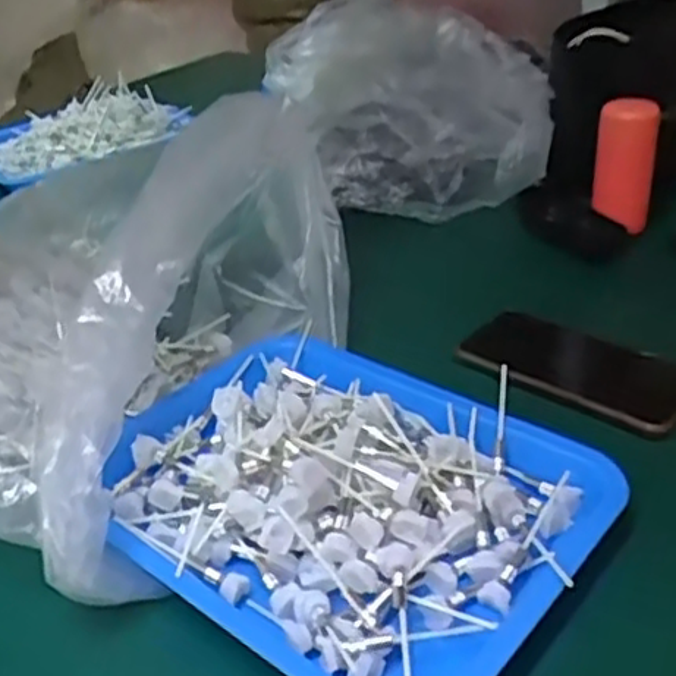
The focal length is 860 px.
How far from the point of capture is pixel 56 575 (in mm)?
426

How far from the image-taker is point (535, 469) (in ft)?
1.755

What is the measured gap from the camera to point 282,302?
668mm

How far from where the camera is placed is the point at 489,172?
0.892m

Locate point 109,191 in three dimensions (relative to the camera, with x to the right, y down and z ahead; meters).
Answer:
(-0.188, -0.120, 0.693)

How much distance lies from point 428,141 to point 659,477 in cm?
44.8

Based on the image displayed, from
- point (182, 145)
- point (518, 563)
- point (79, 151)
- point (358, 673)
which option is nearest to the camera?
point (358, 673)

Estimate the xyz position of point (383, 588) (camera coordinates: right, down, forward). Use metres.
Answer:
(0.023, 0.129, 0.446)

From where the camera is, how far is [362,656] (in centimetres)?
41.2

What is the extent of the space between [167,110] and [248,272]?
576 mm

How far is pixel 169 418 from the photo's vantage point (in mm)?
577

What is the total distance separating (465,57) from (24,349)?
0.570 m

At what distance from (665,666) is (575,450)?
0.418 feet

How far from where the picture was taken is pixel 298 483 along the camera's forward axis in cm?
44.7

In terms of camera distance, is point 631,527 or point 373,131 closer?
point 631,527

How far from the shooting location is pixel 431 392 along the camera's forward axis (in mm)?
572

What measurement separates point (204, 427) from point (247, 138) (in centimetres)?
23.0

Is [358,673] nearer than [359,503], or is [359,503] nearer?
[358,673]

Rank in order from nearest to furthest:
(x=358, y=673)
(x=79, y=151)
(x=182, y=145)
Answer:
(x=358, y=673), (x=182, y=145), (x=79, y=151)

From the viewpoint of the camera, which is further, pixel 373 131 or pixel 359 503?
pixel 373 131

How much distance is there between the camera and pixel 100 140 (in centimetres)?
107.4

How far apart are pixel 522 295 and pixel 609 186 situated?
0.156 meters

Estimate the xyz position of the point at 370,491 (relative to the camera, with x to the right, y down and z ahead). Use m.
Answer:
(0.018, 0.085, 0.475)
